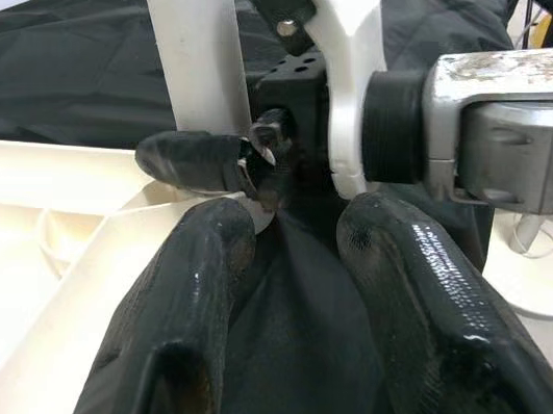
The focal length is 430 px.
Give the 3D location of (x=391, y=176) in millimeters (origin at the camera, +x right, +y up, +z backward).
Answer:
(42, 11, -157)

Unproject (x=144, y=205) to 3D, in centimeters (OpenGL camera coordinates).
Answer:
(-6.2, 0.1, -19.7)

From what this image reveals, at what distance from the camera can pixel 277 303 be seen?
188 mm

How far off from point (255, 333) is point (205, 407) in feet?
0.389

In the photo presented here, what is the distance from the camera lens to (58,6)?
0.504 metres

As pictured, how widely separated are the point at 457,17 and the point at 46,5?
0.490 metres

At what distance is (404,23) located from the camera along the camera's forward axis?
15.79 inches

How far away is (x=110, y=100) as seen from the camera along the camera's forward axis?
30.3 cm

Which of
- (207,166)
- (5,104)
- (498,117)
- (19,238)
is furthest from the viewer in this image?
(5,104)

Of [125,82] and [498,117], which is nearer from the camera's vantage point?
[498,117]

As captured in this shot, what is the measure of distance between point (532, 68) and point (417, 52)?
24.3 cm

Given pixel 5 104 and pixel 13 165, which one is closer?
pixel 13 165

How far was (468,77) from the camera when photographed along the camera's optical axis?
13.8 cm

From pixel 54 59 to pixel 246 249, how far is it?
1.191 feet

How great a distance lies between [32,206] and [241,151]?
0.398 feet

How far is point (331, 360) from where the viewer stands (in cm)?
16.7

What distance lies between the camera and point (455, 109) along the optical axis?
0.134 metres

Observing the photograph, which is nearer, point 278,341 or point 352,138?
point 352,138

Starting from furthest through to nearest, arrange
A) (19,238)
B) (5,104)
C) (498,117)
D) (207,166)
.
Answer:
(5,104) > (19,238) > (207,166) > (498,117)

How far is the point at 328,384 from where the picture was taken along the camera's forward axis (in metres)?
0.161

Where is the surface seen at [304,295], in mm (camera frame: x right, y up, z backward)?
(12, -39, -188)

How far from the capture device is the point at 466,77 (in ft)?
0.454

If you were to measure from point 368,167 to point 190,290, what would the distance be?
0.349ft
